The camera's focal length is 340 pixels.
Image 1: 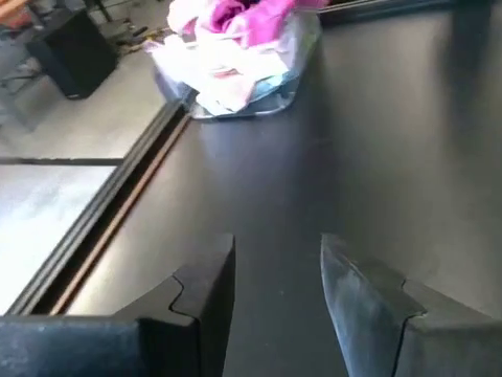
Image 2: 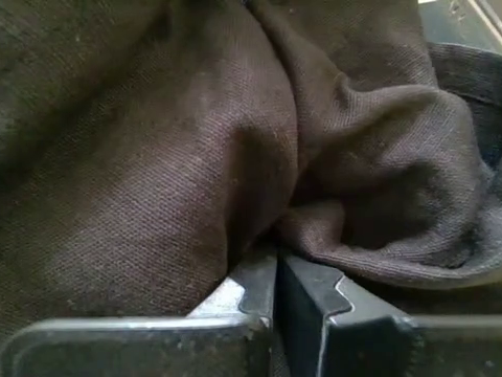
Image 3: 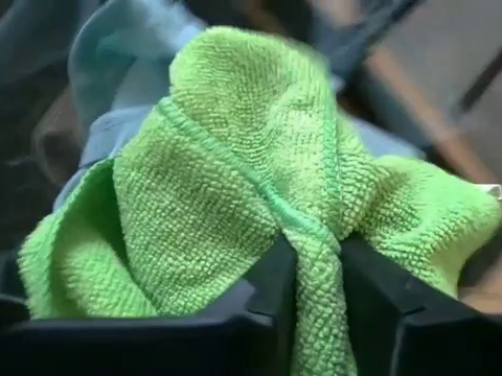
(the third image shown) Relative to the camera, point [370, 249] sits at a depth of 8.7 centimetres.
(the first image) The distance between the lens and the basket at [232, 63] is 39.0 centimetres.
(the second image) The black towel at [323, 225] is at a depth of 9.5 centimetres.
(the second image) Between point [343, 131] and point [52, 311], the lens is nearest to point [52, 311].
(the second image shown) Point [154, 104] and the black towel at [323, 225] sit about 5.6 centimetres from each other.
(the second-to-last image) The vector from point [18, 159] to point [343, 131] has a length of 8.3 centimetres.
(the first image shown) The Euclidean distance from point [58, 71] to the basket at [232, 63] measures 323.7 centimetres.
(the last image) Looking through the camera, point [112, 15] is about 14.2 centimetres away.
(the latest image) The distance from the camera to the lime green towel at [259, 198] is 9.9 centimetres.
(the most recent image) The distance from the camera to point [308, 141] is 9.8 centimetres.
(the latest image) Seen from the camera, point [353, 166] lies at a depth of 9.6 centimetres.
